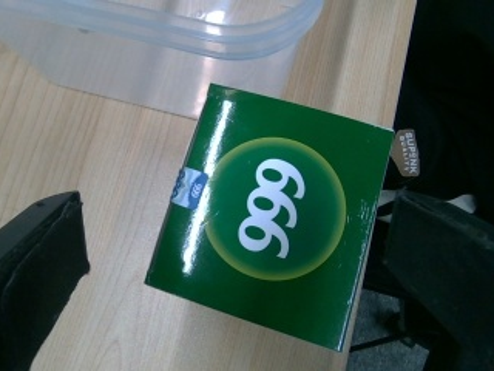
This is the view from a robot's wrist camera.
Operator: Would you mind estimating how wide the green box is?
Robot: 2.9 inches
